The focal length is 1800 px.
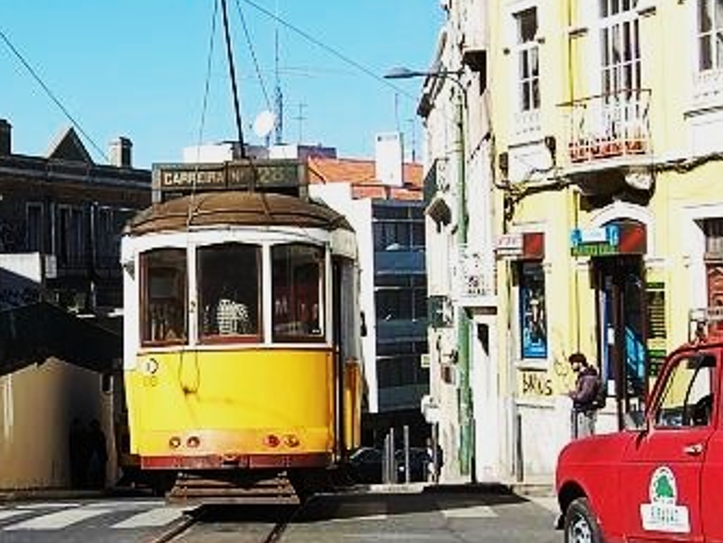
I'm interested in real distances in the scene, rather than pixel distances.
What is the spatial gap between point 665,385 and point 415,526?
274 inches

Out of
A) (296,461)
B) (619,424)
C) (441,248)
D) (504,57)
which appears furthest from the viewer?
(441,248)

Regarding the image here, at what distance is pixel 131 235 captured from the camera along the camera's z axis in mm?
18582

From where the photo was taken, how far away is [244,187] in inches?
795

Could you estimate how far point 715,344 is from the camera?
34.7ft

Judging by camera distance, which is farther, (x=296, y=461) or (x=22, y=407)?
(x=22, y=407)

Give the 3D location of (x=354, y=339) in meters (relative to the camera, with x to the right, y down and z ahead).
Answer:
(-0.07, 0.72, 19.04)

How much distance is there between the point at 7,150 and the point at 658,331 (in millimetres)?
45399

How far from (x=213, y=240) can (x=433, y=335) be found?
32133 mm

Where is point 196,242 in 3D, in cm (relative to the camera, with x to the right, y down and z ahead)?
(-165, -29, 1817)

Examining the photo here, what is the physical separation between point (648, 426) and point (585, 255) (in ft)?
54.1

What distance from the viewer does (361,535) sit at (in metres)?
16.7

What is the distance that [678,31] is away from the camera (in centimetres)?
2545

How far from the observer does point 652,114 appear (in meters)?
26.0

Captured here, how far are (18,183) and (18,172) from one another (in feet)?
1.25

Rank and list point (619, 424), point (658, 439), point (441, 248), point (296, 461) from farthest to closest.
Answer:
point (441, 248) > point (619, 424) > point (296, 461) > point (658, 439)

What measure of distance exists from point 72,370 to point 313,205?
69.0ft

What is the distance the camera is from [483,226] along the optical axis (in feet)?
122

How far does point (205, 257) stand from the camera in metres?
18.2

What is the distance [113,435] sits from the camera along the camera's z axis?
3875 cm

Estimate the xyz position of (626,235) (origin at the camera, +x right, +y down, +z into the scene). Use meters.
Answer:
(3.96, -0.54, 26.69)

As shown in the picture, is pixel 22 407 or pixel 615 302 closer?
pixel 615 302

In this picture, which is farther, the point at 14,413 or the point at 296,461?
the point at 14,413
